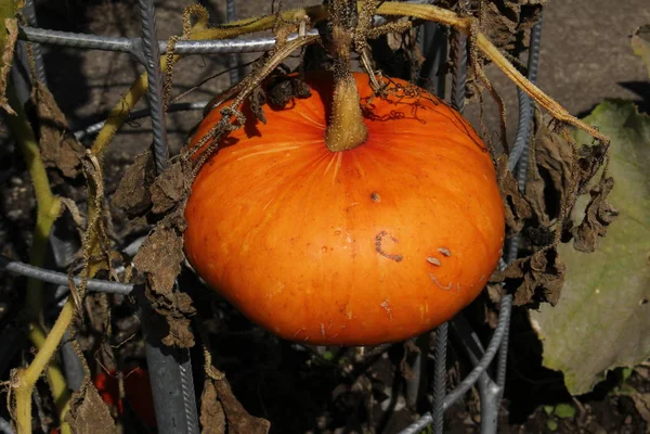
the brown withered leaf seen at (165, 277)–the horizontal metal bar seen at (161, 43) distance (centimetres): 18.0
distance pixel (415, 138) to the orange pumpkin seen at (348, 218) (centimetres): 11.1
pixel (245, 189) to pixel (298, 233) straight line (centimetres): 6.3
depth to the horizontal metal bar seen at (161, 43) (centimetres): 105.7
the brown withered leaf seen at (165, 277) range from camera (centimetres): 106.2
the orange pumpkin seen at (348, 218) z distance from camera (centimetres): 108.1
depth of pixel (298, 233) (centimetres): 108.4
